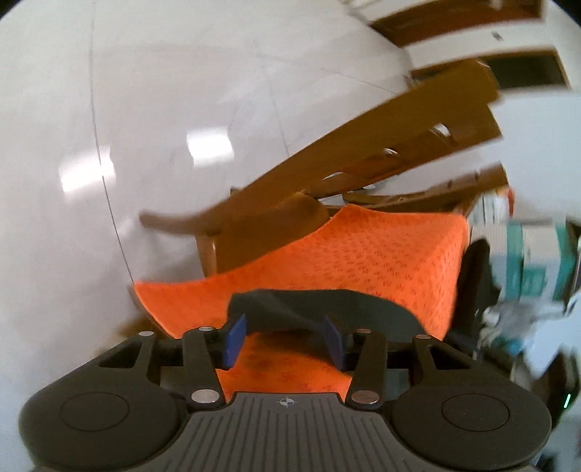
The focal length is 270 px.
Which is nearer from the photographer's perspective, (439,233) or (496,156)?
(439,233)

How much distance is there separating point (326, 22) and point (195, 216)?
6.515 feet

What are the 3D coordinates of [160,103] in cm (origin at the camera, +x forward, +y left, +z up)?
(76.9, 43.7, 51.5)

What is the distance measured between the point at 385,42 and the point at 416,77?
668 mm

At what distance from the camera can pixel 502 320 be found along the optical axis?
2.885ft

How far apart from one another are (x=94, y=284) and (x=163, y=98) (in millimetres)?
656

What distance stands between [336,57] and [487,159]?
124.5 centimetres

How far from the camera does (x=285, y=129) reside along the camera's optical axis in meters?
1.187

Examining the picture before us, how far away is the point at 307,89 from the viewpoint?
4.275 ft

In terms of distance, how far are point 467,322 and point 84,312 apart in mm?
944

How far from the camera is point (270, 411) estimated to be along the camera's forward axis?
0.184 feet

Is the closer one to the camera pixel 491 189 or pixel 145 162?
pixel 491 189

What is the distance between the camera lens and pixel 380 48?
214.8 centimetres

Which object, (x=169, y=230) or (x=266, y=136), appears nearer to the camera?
(x=169, y=230)

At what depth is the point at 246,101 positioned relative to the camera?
102.3cm

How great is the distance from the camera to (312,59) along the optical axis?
1348mm

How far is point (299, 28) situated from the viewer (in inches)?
49.98

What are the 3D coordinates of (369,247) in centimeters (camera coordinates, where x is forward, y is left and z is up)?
(45.9, -14.2, 0.8)

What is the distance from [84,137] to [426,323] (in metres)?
0.953

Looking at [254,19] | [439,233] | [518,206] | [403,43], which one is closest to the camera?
[439,233]

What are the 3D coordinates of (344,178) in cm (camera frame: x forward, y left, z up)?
(61.7, -13.5, 17.4)

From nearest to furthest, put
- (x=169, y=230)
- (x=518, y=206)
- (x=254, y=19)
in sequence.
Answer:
(x=169, y=230) → (x=518, y=206) → (x=254, y=19)

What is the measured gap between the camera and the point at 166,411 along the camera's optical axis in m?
0.052
